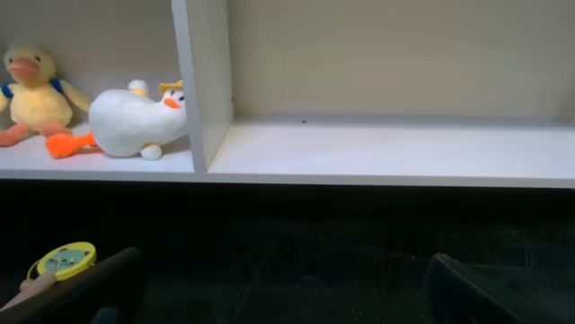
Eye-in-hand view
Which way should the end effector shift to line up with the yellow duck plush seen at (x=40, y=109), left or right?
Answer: left
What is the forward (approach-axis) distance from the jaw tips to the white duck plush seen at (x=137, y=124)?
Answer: roughly 8.2 in
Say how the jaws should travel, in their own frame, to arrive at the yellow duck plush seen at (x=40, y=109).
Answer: left by 12.1 in, down by 1.4 in, forward by 10.6 in
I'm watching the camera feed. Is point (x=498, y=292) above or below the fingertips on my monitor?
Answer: below
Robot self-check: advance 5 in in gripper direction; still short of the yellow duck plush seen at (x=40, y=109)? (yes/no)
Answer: yes
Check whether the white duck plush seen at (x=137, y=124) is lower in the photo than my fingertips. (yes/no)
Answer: no
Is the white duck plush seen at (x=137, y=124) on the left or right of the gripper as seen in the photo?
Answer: left
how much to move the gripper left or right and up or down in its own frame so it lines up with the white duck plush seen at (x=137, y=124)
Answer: left by 6.2 in, down by 1.3 in
